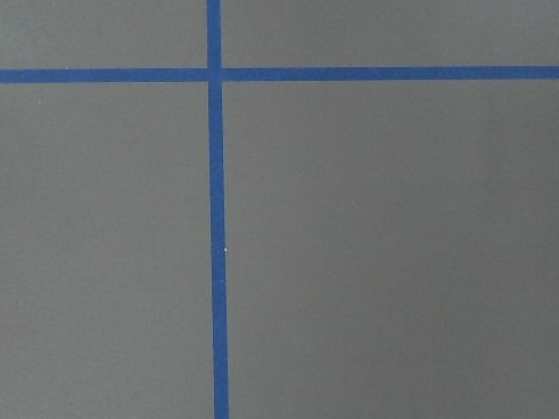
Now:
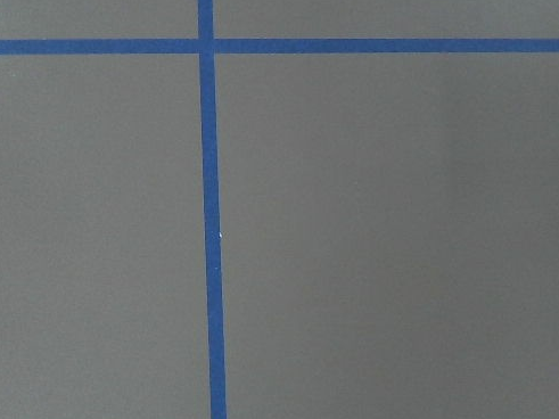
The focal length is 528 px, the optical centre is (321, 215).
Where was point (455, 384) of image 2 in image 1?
[445, 393]
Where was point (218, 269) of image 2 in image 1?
[222, 281]
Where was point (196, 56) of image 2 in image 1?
[205, 84]
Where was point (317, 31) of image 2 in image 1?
[317, 60]
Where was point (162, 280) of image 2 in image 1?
[170, 291]
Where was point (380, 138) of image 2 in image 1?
[376, 160]
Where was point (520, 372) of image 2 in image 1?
[508, 383]
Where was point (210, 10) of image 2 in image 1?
[218, 42]
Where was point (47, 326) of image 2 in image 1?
[65, 332]
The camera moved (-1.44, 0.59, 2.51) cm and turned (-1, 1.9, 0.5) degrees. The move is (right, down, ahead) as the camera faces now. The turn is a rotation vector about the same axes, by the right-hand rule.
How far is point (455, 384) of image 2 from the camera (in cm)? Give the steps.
Same point in image 1: (445, 393)
Lens distortion: small
With the camera's turn undone = (445, 393) rotated by (1, -1.9, -0.5) degrees = (427, 381)
Shift in x = 427 − 455 = -28 px
Pixels from centre = 427 − 321 = 106 px
Depth = (focal length × move right − pixels from centre × move ahead) ÷ shift = (528 × (-1.44) − 106 × 2.51) ÷ (-28) = (-760.32 − 266.06) ÷ (-28) = -1026.38 ÷ (-28) = 36.7 cm
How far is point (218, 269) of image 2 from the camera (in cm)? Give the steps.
Same point in image 1: (222, 281)
Lens distortion: small
With the camera's turn undone = (222, 281) rotated by (1, -1.9, -0.5) degrees = (205, 273)
Shift in x = 205 − 218 = -13 px
Pixels from centre = 205 − 321 = -116 px
Depth = (focal length × move right − pixels from centre × move ahead) ÷ shift = (528 × (-1.44) − (-116) × 2.51) ÷ (-13) = (-760.32 − (-291.16)) ÷ (-13) = -469.16 ÷ (-13) = 36.1 cm
